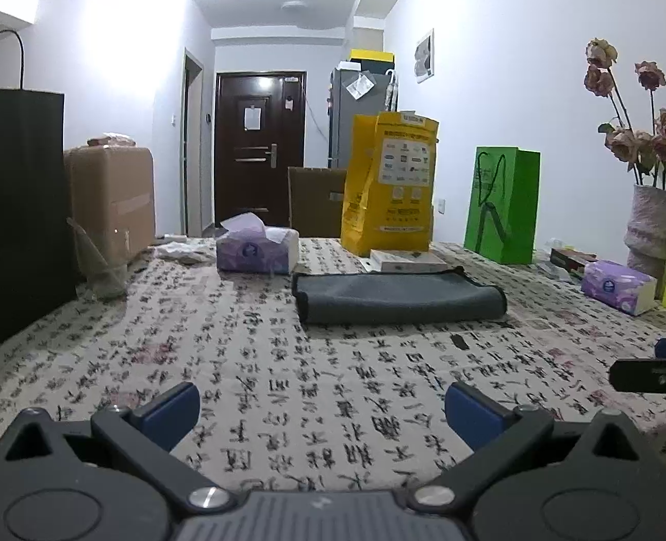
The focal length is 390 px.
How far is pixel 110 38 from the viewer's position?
2.334m

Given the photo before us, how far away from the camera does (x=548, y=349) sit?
1.378 ft

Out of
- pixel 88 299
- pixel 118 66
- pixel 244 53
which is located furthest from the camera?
pixel 244 53

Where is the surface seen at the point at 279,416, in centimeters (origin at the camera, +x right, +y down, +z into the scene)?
(-4.3, 11.8, 29.6)

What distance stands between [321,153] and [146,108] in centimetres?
247.3

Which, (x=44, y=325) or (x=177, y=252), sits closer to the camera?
(x=44, y=325)

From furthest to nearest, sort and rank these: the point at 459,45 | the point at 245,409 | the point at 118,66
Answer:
the point at 118,66
the point at 459,45
the point at 245,409

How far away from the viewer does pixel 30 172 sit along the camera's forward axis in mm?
385

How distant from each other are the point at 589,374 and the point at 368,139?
0.619 metres

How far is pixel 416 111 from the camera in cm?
264.6

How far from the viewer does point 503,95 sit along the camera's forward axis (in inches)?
56.85

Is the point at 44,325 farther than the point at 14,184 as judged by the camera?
Yes

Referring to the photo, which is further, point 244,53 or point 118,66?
point 244,53

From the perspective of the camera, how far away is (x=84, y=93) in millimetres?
2410

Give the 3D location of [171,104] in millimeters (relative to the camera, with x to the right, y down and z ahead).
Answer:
(-1415, -1493, 2983)

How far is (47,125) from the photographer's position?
0.404m

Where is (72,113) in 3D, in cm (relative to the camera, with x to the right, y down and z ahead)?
(-210.5, -132.6, 243.4)

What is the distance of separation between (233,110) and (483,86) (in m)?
3.697

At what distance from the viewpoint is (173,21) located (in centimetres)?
269.3

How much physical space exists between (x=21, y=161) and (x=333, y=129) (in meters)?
3.140

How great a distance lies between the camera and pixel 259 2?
3.351 m

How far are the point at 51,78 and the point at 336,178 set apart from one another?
111.48 inches

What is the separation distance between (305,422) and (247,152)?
474.8 cm
